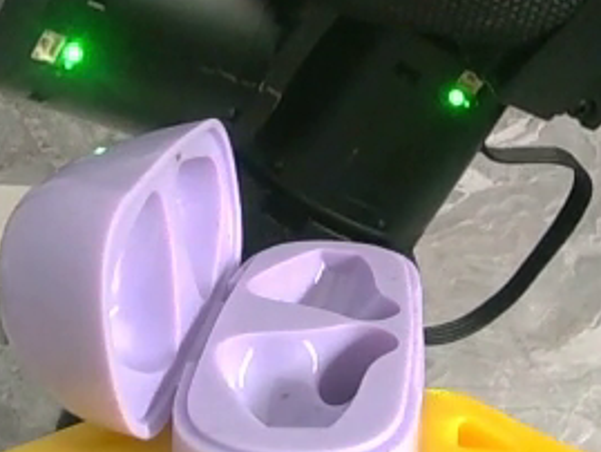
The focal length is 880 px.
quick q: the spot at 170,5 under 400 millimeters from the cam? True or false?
True.
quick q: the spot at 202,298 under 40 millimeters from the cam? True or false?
False.
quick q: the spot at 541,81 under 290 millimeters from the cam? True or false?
True.
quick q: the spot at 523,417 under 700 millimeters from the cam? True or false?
True.
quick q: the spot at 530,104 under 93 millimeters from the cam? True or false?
False.
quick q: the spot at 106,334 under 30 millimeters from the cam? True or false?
False.
